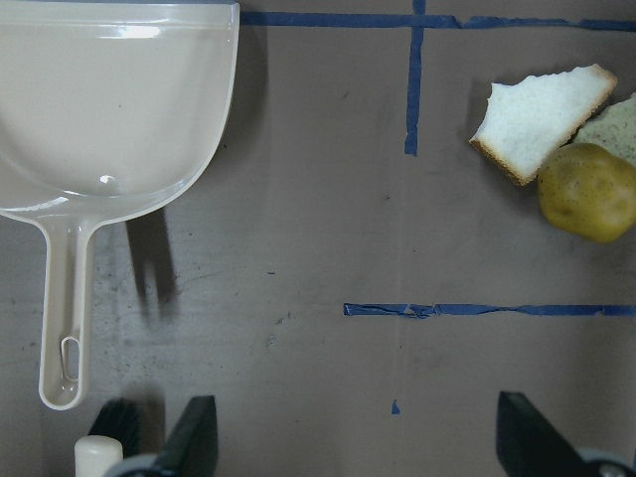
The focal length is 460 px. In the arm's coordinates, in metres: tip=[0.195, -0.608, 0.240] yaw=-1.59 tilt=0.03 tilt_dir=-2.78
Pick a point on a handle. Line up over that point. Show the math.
Handle: at (65, 360)
Going straight down, the gripper lands at: (330, 271)
Error right in the picture ~ -0.190 m
Error up in the picture ~ -0.044 m
Picture right, in the arm's axes = (cos(yaw), sin(yaw)) = (cos(-1.59), sin(-1.59)) = (-0.019, -1.000)
Picture up, in the arm's axes = (-sin(yaw), cos(yaw)) = (1.000, -0.019)
Move = error right * picture right + error up * picture up = -0.190 * (-0.019, -1.000) + (-0.044) * (1.000, -0.019) = (-0.040, 0.191) m
Goal = tip + move = (0.195, -0.608) + (-0.040, 0.191) = (0.155, -0.417) m
Length of the move = sqrt((-0.040)**2 + 0.191**2) = 0.195 m
Lined up before moving (within 0.02 m)? 0.195 >= 0.02, so no
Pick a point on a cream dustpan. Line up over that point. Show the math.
Cream dustpan: at (115, 89)
Going straight down, the gripper lands at: (330, 271)
Error right in the picture ~ -0.171 m
Error up in the picture ~ 0.154 m
Picture right, in the arm's axes = (cos(yaw), sin(yaw)) = (cos(-1.59), sin(-1.59)) = (-0.019, -1.000)
Picture up, in the arm's axes = (-sin(yaw), cos(yaw)) = (1.000, -0.019)
Move = error right * picture right + error up * picture up = -0.171 * (-0.019, -1.000) + 0.154 * (1.000, -0.019) = (0.157, 0.168) m
Goal = tip + move = (0.195, -0.608) + (0.157, 0.168) = (0.352, -0.440) m
Length of the move = sqrt(0.157**2 + 0.168**2) = 0.230 m
Lined up before moving (within 0.02 m)? 0.230 >= 0.02, so no
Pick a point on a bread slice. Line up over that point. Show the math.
Bread slice: at (535, 114)
Going straight down, the gripper lands at: (330, 271)
Error right in the picture ~ 0.165 m
Error up in the picture ~ 0.129 m
Picture right, in the arm's axes = (cos(yaw), sin(yaw)) = (cos(-1.59), sin(-1.59)) = (-0.019, -1.000)
Picture up, in the arm's axes = (-sin(yaw), cos(yaw)) = (1.000, -0.019)
Move = error right * picture right + error up * picture up = 0.165 * (-0.019, -1.000) + 0.129 * (1.000, -0.019) = (0.126, -0.167) m
Goal = tip + move = (0.195, -0.608) + (0.126, -0.167) = (0.321, -0.775) m
Length of the move = sqrt(0.126**2 + (-0.167)**2) = 0.209 m
Lined up before moving (within 0.02 m)? 0.209 >= 0.02, so no
